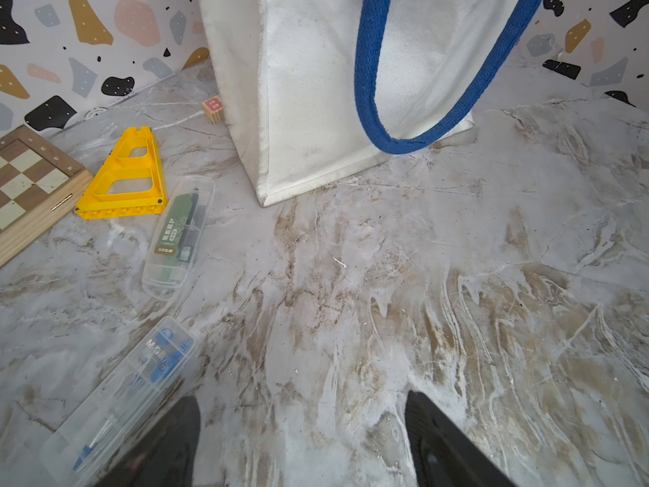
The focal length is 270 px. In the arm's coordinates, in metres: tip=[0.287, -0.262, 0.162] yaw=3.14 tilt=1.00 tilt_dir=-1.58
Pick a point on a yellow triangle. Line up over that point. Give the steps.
Yellow triangle: pixel (99, 205)
Spot straight below the gripper: (303, 419)
Offset right in the picture ≈ -0.223 m
Offset up in the picture ≈ 0.192 m
Picture right, in the arm's axes = (cos(yaw), sin(yaw)) = (cos(3.14), sin(3.14)) = (-1.000, 0.002)
Picture up, in the arm's axes = (-sin(yaw), cos(yaw)) = (-0.002, -1.000)
Move = offset right * picture right + offset up * picture up = -0.223 * (-1.000, 0.002) + 0.192 * (-0.002, -1.000) = (0.223, -0.192) m
Target = tip + move = (0.287, -0.262) + (0.223, -0.192) = (0.510, -0.454) m
Distance to move = sqrt(0.223^2 + (-0.192)^2) = 0.294 m
Already lined up (within 0.02 m)? 0.294 >= 0.02, so no
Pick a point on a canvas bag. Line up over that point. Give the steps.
Canvas bag: pixel (329, 82)
Spot straight below the gripper: (303, 419)
Offset right in the picture ≈ 0.023 m
Offset up in the picture ≈ 0.225 m
Picture right, in the arm's axes = (cos(yaw), sin(yaw)) = (cos(3.14), sin(3.14)) = (-1.000, 0.002)
Picture up, in the arm's axes = (-sin(yaw), cos(yaw)) = (-0.002, -1.000)
Move = offset right * picture right + offset up * picture up = 0.023 * (-1.000, 0.002) + 0.225 * (-0.002, -1.000) = (-0.023, -0.225) m
Target = tip + move = (0.287, -0.262) + (-0.023, -0.225) = (0.264, -0.487) m
Distance to move = sqrt((-0.023)^2 + (-0.225)^2) = 0.226 m
Already lined up (within 0.02 m)? 0.226 >= 0.02, so no
